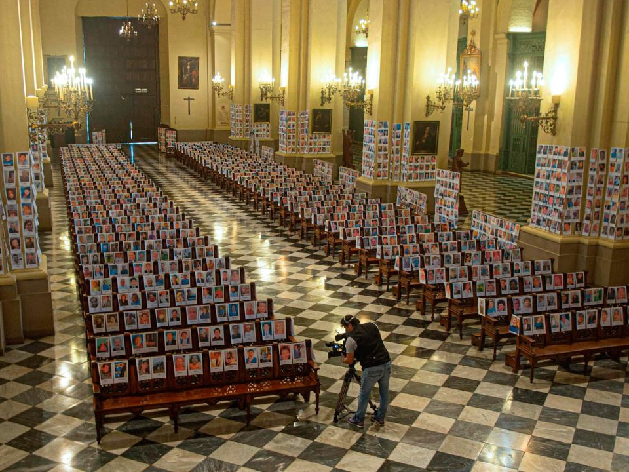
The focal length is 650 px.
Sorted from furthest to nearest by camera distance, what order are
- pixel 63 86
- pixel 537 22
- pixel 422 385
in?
pixel 537 22
pixel 63 86
pixel 422 385

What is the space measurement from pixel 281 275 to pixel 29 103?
26.3ft

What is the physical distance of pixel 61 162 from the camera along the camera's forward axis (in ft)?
87.5

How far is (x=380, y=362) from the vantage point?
7.66m

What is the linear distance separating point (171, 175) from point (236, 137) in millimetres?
6570

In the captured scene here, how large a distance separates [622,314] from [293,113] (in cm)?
1884

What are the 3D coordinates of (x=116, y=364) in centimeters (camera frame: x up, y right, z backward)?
(-153, -234, -760)

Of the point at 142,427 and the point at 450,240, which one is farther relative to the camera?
the point at 450,240

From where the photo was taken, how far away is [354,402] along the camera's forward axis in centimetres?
861

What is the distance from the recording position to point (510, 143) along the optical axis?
98.7 ft

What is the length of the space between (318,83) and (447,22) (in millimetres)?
8223

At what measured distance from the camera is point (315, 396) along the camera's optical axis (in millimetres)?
8528

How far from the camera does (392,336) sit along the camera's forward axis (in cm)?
1088

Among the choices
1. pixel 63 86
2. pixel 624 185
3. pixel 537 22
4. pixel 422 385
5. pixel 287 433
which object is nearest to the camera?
pixel 287 433

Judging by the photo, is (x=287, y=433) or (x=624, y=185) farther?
(x=624, y=185)

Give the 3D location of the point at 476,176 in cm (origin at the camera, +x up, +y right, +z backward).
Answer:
(267, 717, -2939)

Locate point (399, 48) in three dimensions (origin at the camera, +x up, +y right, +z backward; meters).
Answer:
(5.51, 2.48, -19.25)

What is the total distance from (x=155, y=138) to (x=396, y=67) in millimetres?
25970

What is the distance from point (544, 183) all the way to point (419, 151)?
620 centimetres

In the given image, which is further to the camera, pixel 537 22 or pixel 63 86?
pixel 537 22

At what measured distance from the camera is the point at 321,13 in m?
25.9

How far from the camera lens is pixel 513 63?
96.5ft

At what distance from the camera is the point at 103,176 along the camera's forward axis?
800 inches
